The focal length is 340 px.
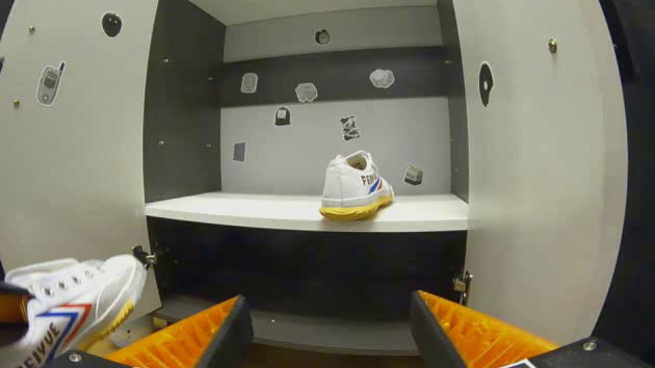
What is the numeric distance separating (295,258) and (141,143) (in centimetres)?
38.5

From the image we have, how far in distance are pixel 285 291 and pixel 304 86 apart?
45.9 centimetres

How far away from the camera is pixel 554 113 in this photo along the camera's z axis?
0.151 meters

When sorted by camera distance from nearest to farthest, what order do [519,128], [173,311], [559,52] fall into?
[559,52] → [519,128] → [173,311]

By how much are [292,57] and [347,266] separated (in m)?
0.506

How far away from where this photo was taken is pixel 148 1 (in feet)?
1.327

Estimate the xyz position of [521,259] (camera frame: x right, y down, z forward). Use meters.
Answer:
(0.138, 0.066, 0.205)

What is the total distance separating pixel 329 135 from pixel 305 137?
0.051 meters

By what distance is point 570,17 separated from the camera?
4.37 inches

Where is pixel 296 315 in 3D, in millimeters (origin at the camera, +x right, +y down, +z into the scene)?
(-44, 222, 458)

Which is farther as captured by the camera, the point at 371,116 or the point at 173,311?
the point at 371,116

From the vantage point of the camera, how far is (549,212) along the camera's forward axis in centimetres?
16.5

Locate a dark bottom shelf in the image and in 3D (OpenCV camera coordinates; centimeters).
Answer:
(304, 327), at (-3.1, 22.6, 41.8)

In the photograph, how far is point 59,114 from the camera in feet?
0.960

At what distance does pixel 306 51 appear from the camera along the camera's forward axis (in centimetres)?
65.6

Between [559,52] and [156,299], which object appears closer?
[559,52]

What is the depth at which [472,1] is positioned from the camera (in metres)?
0.264

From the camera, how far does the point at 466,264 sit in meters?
0.364
